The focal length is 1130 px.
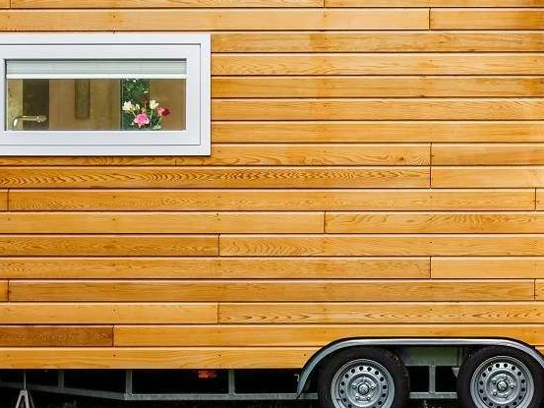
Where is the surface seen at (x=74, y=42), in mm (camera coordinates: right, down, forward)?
(-955, -794, 5717)

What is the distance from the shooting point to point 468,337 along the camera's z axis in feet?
18.0

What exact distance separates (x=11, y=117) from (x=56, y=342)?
3.69 feet

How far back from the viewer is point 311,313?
5613mm

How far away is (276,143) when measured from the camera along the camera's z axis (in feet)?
18.5

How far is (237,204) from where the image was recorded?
5.66 meters

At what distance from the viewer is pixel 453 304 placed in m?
5.51

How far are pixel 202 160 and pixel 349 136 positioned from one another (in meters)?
0.74

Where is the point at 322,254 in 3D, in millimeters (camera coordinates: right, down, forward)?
(250, 246, 5604)

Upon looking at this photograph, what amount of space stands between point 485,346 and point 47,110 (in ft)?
8.02

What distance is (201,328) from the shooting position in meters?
5.69

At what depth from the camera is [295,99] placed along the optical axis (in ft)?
18.4

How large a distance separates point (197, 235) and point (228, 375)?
2.66 ft

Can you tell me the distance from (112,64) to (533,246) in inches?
88.7

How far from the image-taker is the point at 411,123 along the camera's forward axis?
5.54 meters

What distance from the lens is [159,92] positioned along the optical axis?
18.7 ft

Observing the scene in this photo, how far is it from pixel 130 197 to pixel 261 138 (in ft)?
2.30

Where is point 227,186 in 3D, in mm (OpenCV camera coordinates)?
(-210, -89, 5664)
